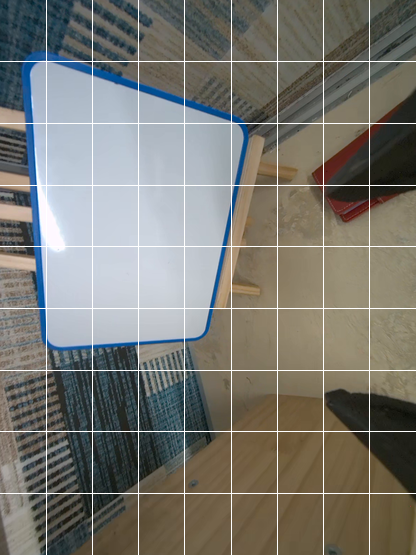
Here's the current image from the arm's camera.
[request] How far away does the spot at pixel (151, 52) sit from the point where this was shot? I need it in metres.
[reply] 0.280m
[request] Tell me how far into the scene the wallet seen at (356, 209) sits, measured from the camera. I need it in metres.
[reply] 0.298m
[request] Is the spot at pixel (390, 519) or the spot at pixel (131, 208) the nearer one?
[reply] the spot at pixel (390, 519)
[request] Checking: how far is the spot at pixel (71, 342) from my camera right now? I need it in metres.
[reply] 0.301m
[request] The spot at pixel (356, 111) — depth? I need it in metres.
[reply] 0.307m
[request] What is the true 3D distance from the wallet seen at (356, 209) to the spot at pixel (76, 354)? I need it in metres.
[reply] 0.464m
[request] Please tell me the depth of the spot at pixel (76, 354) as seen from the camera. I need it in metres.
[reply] 0.418m
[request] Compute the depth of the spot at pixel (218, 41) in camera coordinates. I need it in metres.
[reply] 0.286m
